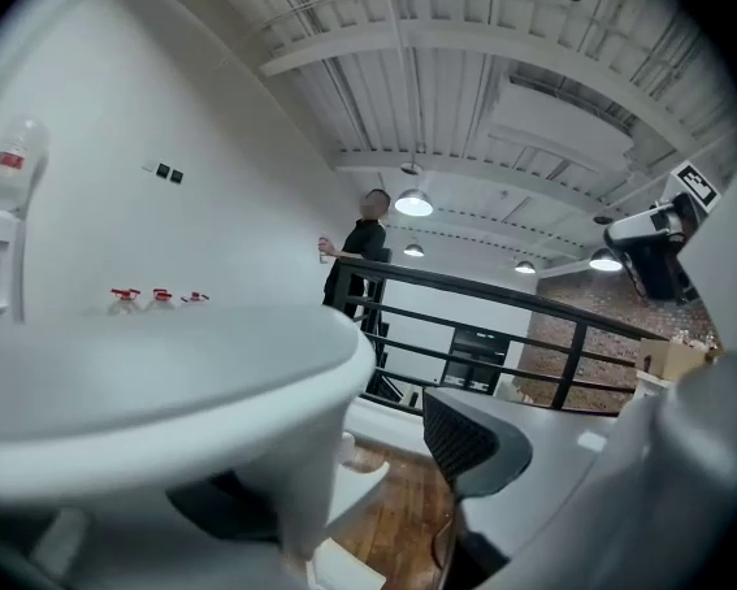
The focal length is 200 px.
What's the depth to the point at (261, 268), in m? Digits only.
2.13
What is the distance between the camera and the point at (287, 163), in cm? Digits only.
200
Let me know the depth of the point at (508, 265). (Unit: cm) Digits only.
538
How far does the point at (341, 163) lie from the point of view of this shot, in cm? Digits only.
286
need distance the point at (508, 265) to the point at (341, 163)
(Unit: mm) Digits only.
5522
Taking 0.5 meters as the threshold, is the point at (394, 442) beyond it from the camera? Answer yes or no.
Yes
